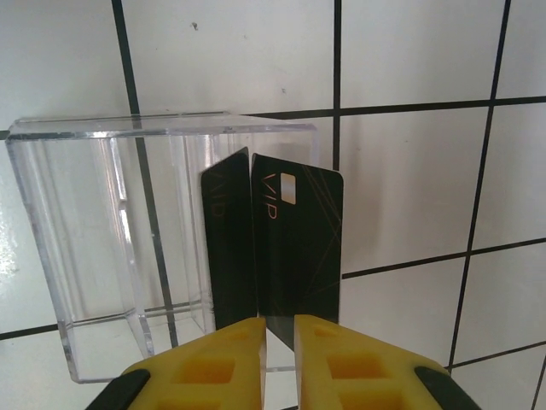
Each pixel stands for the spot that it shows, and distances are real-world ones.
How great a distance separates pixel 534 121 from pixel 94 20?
0.822 ft

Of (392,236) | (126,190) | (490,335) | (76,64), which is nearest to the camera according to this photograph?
(76,64)

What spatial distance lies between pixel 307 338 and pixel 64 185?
13.9 cm

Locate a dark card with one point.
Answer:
(299, 248)

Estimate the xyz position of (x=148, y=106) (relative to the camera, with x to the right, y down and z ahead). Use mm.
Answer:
(-57, -47, 155)

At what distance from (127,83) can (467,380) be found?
32.4 centimetres

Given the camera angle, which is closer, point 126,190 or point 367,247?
point 126,190

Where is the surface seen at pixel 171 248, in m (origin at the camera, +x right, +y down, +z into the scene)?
(-0.054, 0.021, 0.178)

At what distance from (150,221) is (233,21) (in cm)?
10.3

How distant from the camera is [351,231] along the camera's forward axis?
7.95 inches

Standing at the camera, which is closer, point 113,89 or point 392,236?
point 113,89

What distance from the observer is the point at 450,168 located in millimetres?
205

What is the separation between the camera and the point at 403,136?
19.1cm

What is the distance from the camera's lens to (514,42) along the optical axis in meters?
0.189

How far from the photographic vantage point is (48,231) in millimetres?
161

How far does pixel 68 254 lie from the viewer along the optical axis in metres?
0.166

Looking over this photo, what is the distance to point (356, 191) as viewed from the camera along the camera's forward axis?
7.65 inches

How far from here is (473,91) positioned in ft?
0.633
